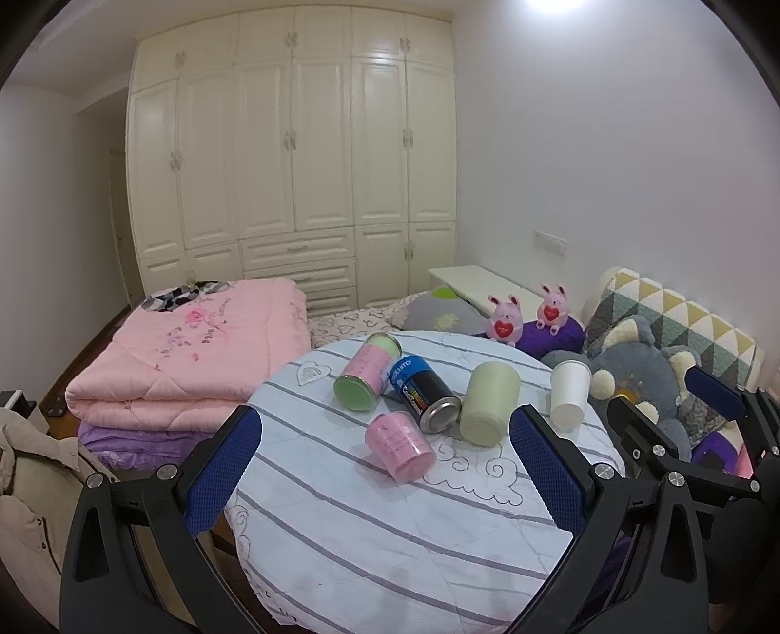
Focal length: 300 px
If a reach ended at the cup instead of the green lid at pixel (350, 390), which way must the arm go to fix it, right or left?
left
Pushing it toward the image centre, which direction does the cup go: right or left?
left
